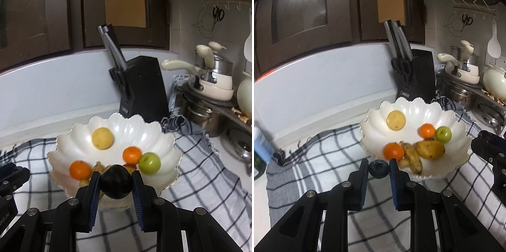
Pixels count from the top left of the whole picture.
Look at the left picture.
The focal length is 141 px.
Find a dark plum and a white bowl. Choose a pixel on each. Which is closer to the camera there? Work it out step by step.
Dark plum: pixel (116, 181), depth ~ 10.7 cm
White bowl: pixel (159, 129), depth ~ 35.3 cm
Comparison: 10.7 < 35.3
Closer to the camera: dark plum
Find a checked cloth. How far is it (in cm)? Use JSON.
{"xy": [204, 175], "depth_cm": 28.9}
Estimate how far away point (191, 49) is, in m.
0.439
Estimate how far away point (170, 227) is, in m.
0.052
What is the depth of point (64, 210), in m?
0.066
